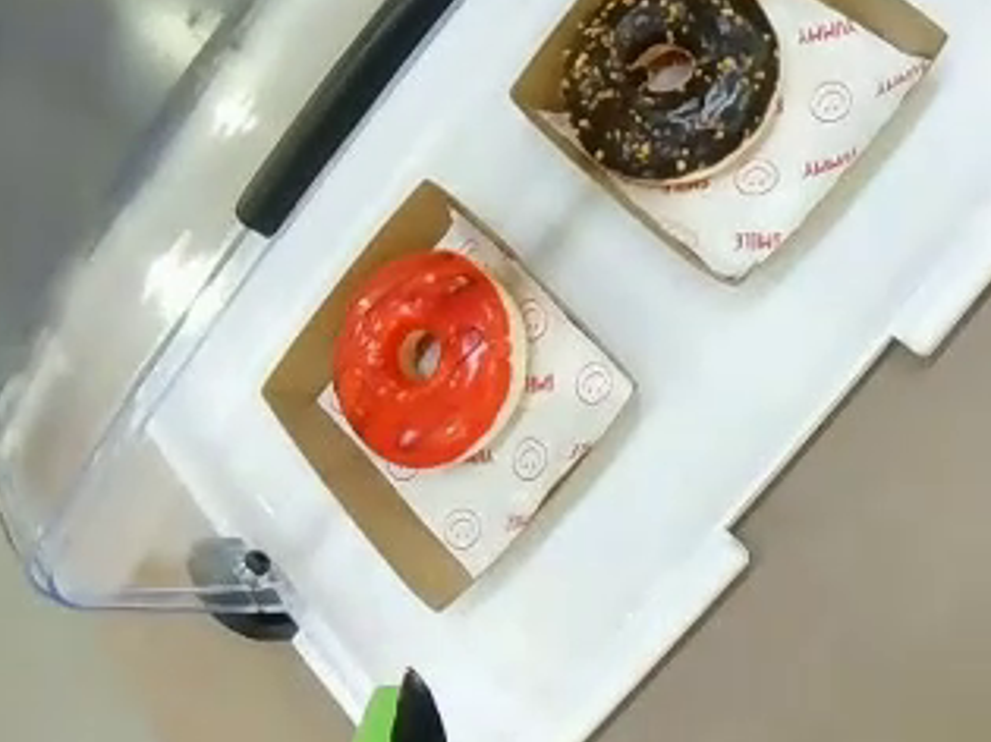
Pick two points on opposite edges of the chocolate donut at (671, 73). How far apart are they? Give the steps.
True size: about 9.1 cm
Opposite edges: (564, 75), (778, 75)
Apparent size = 778 - 564 = 214 px
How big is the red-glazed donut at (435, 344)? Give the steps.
True size: about 9.1 cm
Opposite edges: (431, 253), (431, 466)
Apparent size = 466 - 253 = 213 px
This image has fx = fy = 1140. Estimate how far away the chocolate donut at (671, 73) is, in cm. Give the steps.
Depth = focal length * true size / apparent size = 1140 * 9.1 / 214 = 48.5 cm
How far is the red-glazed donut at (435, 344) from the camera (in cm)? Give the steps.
Depth = focal length * true size / apparent size = 1140 * 9.1 / 213 = 48.7 cm
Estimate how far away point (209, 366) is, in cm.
54.8
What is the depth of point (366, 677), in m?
0.48
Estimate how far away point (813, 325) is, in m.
0.45
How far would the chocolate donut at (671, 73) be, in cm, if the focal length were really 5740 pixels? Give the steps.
Depth = focal length * true size / apparent size = 5740 * 9.1 / 214 = 244.1 cm
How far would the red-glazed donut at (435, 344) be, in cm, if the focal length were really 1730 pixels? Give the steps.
Depth = focal length * true size / apparent size = 1730 * 9.1 / 213 = 73.9 cm
